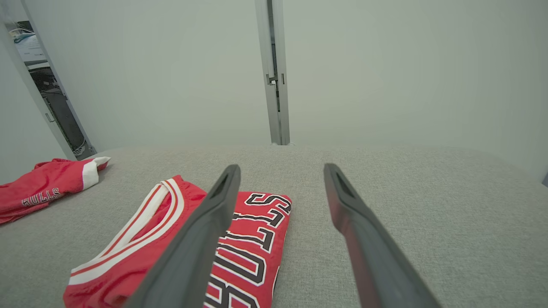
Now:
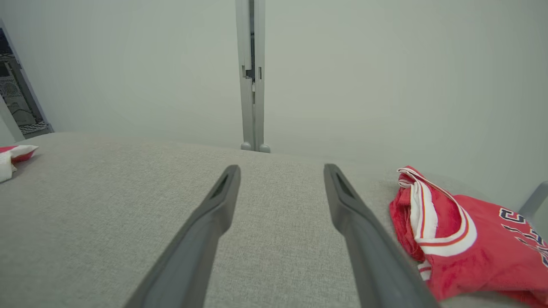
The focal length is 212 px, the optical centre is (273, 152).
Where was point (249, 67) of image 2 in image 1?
[272, 75]
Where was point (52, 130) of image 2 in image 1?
[95, 151]
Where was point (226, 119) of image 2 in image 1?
[254, 123]
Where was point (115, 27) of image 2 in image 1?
[151, 53]
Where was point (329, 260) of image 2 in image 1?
[379, 211]
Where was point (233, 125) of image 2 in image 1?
[261, 128]
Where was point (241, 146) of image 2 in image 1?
[269, 146]
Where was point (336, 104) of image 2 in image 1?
[355, 98]
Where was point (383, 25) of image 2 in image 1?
[390, 22]
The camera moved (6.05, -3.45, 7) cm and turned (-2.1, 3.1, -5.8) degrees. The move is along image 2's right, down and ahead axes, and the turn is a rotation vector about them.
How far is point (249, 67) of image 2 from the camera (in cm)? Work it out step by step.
In image 1: (272, 75)
Lens distortion: small
Corrected for the turn = (272, 75) rotated by (2.1, -3.1, 5.8) degrees = (269, 66)
Disparity in x = 269 - 249 = 20 px
Pixels from centre = 269 - 273 = -4 px
Depth = (focal length * move right - pixels from centre * move ahead) / disparity = (212 * 6.05 - (-4) * 7) / 20 = (1282.6 - (-28)) / 20 = 1310.6 / 20 = 65.5 cm
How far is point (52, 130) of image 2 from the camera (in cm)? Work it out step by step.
In image 1: (95, 151)
Lens distortion: too large to triangulate
Depth by eye: about 95.1 cm
